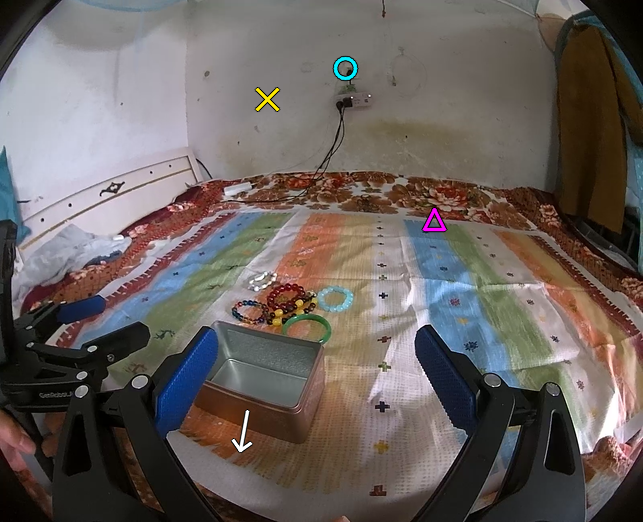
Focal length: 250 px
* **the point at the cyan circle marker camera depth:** 89.0 centimetres
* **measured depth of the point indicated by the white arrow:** 18.2 centimetres
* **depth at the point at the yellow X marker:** 104.1 centimetres
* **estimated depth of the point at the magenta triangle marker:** 80.9 centimetres
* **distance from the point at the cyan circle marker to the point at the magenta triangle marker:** 81.4 centimetres
